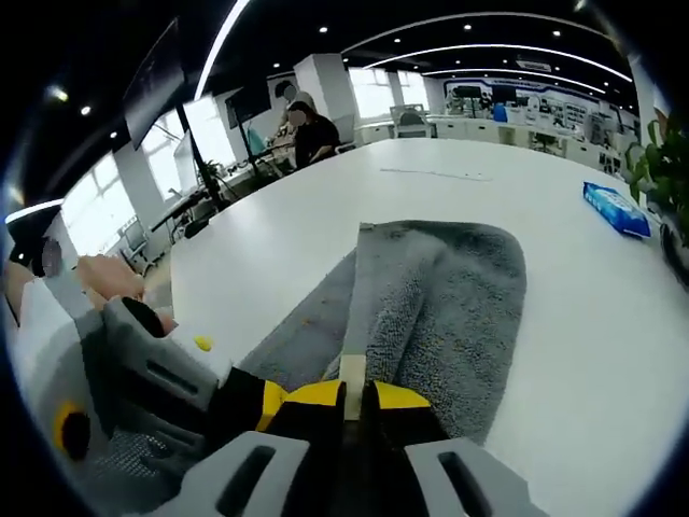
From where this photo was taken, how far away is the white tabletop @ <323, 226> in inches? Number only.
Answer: 13.8
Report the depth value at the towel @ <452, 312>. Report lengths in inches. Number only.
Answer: 5.5
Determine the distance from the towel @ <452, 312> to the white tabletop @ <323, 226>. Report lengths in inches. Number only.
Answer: 10.2
